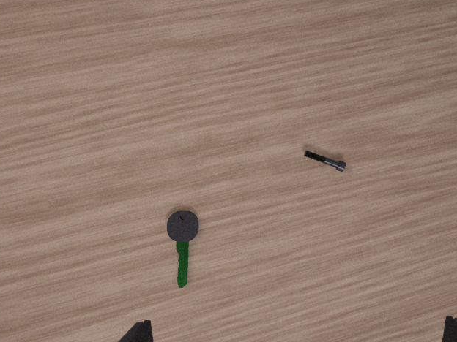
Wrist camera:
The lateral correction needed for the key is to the left.
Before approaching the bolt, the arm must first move 3.0 cm to the right and 2.1 cm up.
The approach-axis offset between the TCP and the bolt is 15.3 cm.
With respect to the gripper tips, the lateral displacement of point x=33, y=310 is 17.4 cm to the left.
